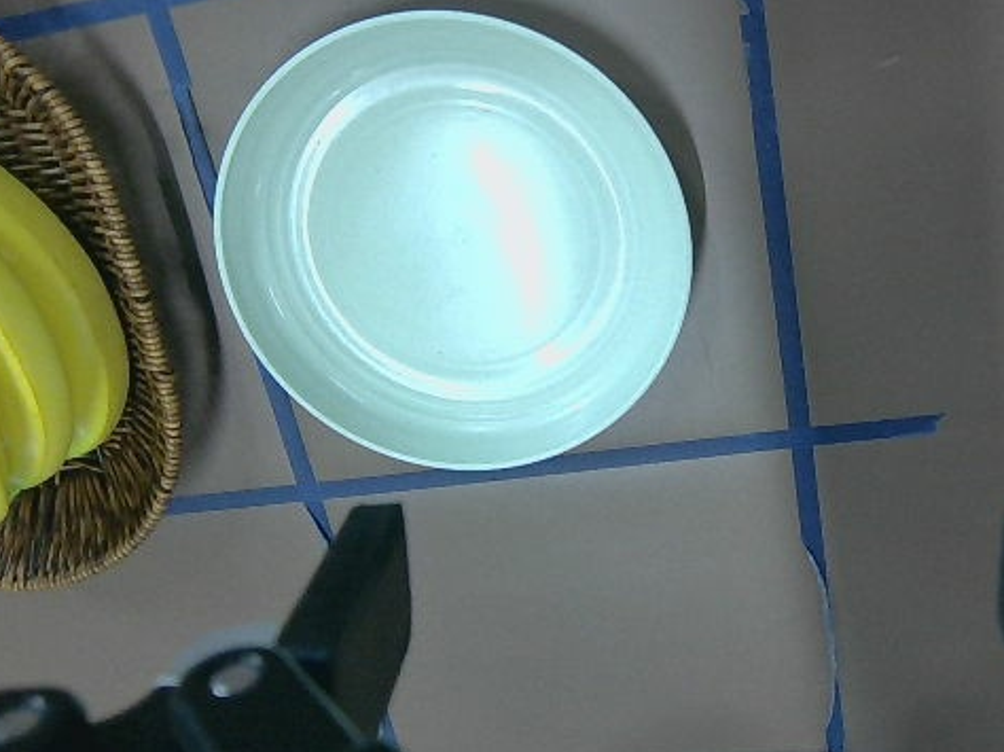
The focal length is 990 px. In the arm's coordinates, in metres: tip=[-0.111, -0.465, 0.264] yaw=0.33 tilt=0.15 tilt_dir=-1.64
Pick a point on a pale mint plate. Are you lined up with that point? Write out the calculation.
Pale mint plate: at (452, 227)
Where the gripper would land: (709, 158)
Offset right in the image ≈ -0.108 m
Offset up in the image ≈ -0.029 m
Image right, in the arm's axes = (cos(yaw), sin(yaw)) = (cos(0.33), sin(0.33)) = (0.946, 0.324)
Image up, in the arm's axes = (-sin(yaw), cos(yaw)) = (-0.324, 0.946)
Move = offset right * image right + offset up * image up = -0.108 * (0.946, 0.324) + (-0.029) * (-0.324, 0.946) = (-0.093, -0.062) m
Goal = tip + move = (-0.111, -0.465) + (-0.093, -0.062) = (-0.204, -0.527) m
Length of the move = sqrt((-0.093)^2 + (-0.062)^2) = 0.112 m
Lined up (within 0.02 m)? 0.112 >= 0.02, so no
